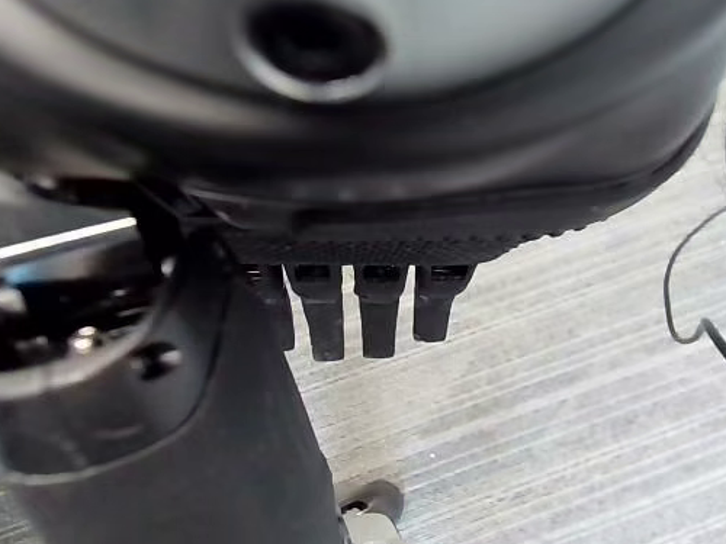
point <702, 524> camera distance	481 mm
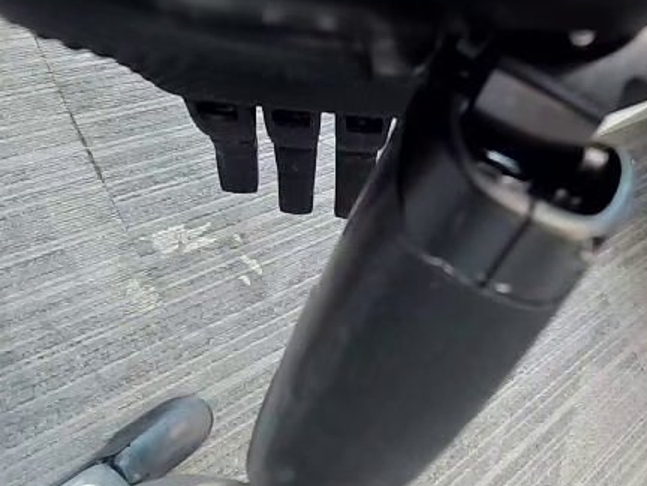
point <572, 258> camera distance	55 mm
